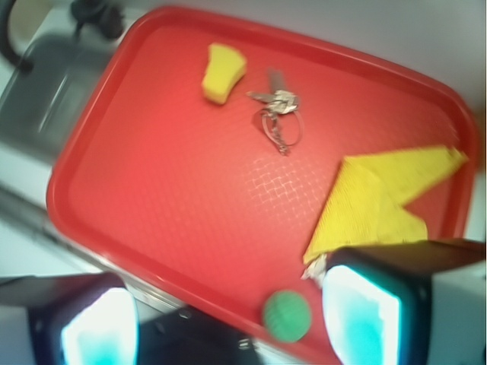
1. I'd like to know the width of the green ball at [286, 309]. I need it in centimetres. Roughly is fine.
Looks like 4 centimetres.
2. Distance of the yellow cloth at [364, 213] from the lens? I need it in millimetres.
It's roughly 213 millimetres from the lens.
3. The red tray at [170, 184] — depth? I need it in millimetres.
259 millimetres or so.
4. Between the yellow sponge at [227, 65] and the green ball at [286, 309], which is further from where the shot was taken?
The yellow sponge, it's more distant.
